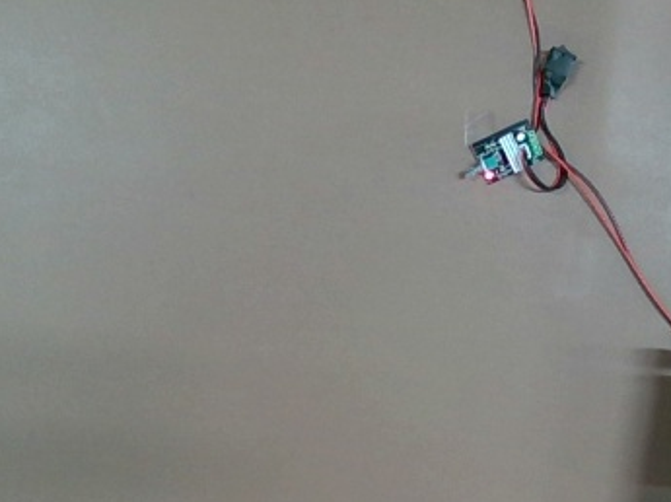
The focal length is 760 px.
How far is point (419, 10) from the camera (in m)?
0.591
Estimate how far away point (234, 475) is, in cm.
63.0
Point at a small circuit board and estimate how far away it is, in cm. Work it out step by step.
Location: (506, 150)
Opposite edges: (471, 169), (538, 138)
Apparent size = √((538 − 471)² + (169 − 138)²) = 74 px
Real size ≈ 5.8 cm
Distance = focal length × real size ÷ apparent size = 760 × 5.8 ÷ 74 = 59.6 cm
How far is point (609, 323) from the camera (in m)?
0.629
